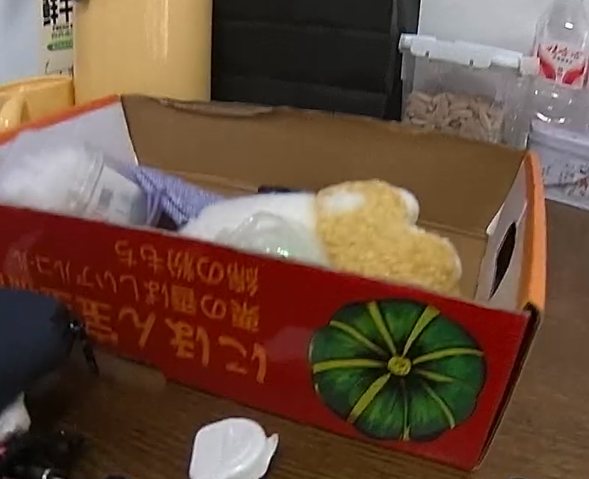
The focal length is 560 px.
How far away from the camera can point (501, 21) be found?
1.859ft

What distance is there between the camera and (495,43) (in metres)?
0.580

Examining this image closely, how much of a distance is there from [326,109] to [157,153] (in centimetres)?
19.6

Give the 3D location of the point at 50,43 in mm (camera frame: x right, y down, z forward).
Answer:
(-287, -245, 592)

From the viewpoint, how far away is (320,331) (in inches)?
7.09

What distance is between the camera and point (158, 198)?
0.992ft

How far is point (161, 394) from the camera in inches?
8.51

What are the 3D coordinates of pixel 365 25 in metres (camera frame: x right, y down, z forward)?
(0.067, -0.213, 0.519)

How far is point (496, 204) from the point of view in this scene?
0.363 m

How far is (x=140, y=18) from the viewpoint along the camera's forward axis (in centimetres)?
46.9

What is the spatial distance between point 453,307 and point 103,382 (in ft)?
0.486

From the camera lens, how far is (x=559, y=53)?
510 mm

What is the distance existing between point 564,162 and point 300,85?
0.274 m

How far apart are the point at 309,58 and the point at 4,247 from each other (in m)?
0.409

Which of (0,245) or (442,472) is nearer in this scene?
(442,472)

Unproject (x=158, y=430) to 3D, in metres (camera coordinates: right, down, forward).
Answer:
(-0.052, 0.071, 0.198)

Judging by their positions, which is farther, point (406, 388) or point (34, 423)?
point (34, 423)

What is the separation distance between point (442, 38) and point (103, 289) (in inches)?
20.77

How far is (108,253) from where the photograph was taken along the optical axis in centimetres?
20.2

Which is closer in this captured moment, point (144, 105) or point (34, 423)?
point (34, 423)

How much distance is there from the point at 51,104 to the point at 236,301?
0.416m

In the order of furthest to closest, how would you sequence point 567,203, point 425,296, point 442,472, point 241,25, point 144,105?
point 241,25
point 567,203
point 144,105
point 442,472
point 425,296

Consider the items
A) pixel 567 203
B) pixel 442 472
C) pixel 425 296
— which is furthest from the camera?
pixel 567 203
